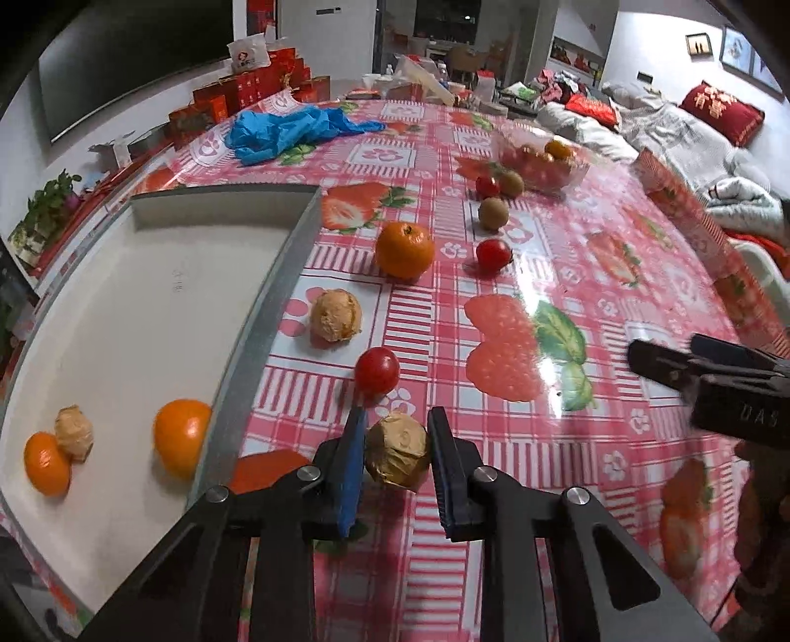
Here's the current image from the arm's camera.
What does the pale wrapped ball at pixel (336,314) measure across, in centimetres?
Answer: 2.7
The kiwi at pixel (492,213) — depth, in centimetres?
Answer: 22.1
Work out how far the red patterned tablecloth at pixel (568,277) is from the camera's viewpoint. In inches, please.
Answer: 8.3
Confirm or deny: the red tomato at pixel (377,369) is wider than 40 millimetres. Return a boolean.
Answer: false
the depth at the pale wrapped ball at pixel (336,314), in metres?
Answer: 0.148
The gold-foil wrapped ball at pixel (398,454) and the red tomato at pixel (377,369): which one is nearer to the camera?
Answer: gold-foil wrapped ball
